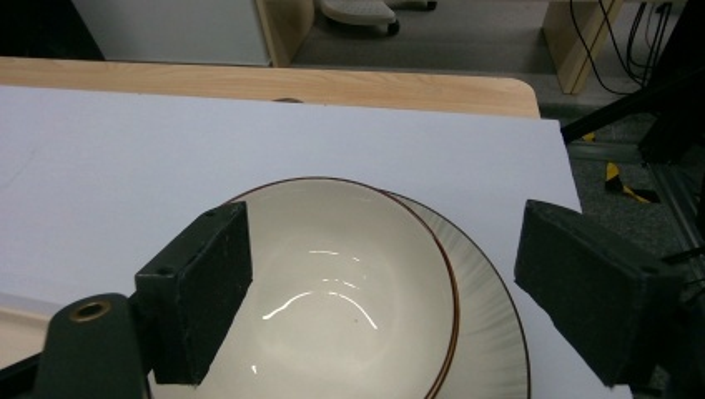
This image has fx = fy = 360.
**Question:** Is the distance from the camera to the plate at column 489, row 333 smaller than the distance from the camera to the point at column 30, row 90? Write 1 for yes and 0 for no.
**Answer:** 1

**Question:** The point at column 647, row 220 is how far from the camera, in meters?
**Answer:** 1.048 meters or so.

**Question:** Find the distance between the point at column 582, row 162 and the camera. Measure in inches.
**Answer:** It's roughly 47.9 inches from the lens.

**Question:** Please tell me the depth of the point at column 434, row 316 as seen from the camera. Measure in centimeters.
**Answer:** 14.5 centimeters.

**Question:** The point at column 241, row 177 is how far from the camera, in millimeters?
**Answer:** About 277 millimeters from the camera.

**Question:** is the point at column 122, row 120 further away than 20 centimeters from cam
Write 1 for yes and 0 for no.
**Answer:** 1

